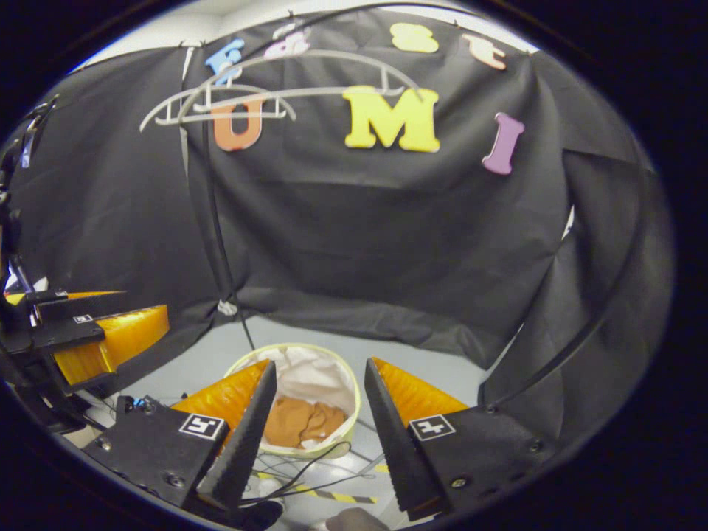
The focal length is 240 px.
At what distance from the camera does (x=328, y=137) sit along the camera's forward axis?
2.343 ft

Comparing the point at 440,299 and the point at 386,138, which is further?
the point at 440,299

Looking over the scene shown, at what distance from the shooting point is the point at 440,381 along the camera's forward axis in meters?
0.892

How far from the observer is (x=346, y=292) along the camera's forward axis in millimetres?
1082

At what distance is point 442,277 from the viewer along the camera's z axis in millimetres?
977

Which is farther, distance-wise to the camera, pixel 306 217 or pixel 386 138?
pixel 306 217

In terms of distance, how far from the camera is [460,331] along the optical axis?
1.048 meters

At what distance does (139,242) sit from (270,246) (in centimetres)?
64.1

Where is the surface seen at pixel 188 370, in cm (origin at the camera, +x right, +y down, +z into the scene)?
(-83.8, 62.5, 89.3)

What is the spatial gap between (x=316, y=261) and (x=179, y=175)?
2.531ft

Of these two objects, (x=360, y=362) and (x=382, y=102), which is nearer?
(x=382, y=102)

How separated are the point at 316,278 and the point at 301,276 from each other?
71mm

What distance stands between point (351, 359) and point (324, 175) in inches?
35.57

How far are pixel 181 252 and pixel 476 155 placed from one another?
1.341 m

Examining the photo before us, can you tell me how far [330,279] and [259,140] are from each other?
729 millimetres

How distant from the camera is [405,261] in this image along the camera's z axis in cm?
95.7

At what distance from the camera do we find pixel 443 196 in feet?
2.592

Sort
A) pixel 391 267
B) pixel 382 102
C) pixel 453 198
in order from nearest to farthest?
pixel 382 102, pixel 453 198, pixel 391 267

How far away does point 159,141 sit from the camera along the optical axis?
1.967ft

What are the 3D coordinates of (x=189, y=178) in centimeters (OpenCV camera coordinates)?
(-71.9, -45.9, 80.6)

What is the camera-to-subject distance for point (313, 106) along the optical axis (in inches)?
25.69

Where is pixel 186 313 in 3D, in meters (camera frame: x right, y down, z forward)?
(-0.921, 0.300, 1.051)

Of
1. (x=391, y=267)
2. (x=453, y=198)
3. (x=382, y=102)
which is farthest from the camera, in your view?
(x=391, y=267)
